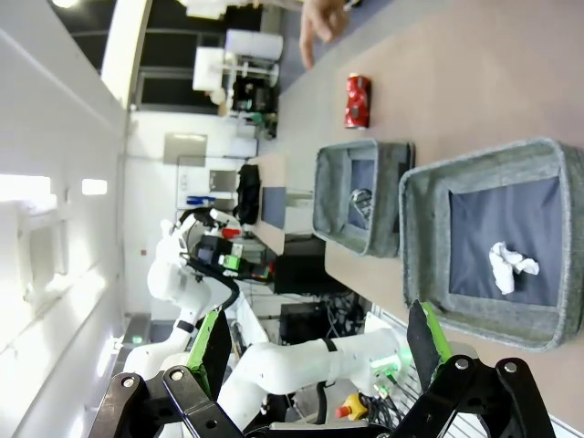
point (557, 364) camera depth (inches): 11.2
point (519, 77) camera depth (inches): 13.5
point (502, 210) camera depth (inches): 15.3
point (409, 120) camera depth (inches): 23.6
